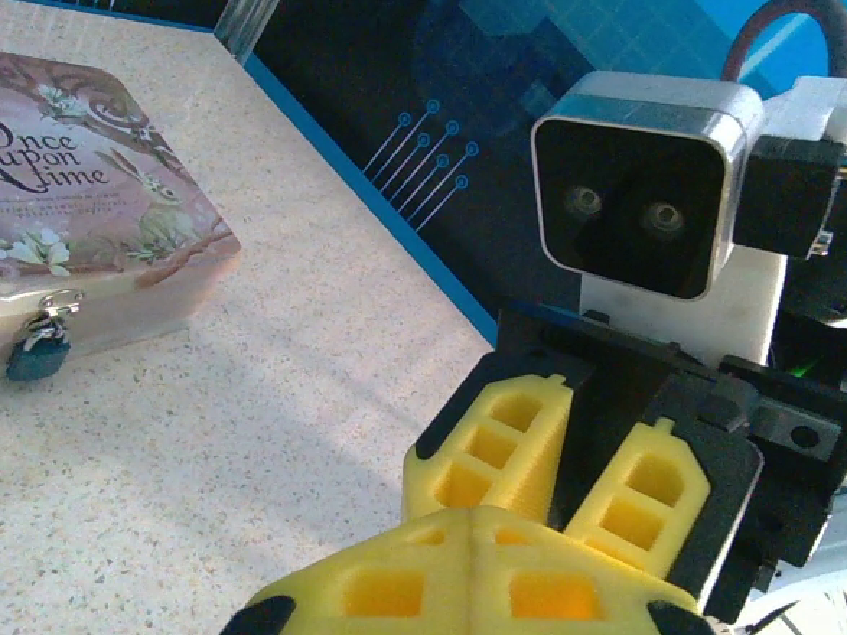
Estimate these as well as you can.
Which side of the image, right or left, is nearer to the padlock? Answer: left
Which side of the padlock would you tap to send it toward the middle of the picture, left or right? Answer: left
